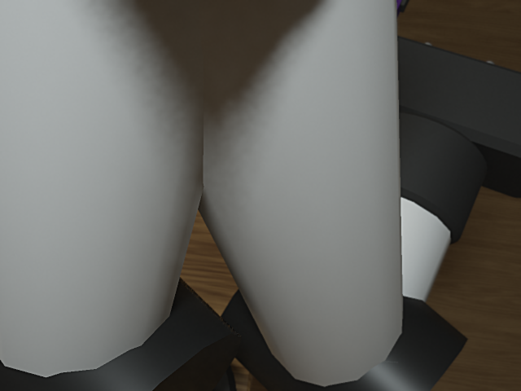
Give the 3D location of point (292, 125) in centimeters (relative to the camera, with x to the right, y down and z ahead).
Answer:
(0.7, -1.4, 13.3)

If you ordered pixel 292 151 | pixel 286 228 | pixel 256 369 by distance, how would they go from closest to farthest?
pixel 292 151, pixel 286 228, pixel 256 369

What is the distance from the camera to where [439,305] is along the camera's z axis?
1.249 meters

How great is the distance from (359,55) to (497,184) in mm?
249

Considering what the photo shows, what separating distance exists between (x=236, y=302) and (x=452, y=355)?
98mm

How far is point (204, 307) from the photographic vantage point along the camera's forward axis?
0.735 feet

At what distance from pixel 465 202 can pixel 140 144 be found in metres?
0.229

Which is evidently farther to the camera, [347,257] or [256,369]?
[256,369]

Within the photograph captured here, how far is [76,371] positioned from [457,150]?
0.208m

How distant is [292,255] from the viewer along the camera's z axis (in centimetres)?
17.9

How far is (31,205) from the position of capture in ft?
0.442

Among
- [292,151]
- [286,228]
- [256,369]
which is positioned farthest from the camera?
[256,369]

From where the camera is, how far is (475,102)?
1.066 feet

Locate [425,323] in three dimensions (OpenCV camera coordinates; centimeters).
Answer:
(7.4, 5.7, 28.7)

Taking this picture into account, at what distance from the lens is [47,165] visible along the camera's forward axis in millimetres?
124

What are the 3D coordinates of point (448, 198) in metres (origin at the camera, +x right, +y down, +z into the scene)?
(0.091, 0.001, 0.309)

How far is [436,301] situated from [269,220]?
1.159 meters

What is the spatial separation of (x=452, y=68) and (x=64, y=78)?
0.873 feet

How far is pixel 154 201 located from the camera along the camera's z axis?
142 millimetres

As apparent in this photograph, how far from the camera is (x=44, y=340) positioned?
177mm

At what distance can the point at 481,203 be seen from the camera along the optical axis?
1347 millimetres

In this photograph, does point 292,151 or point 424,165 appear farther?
point 424,165
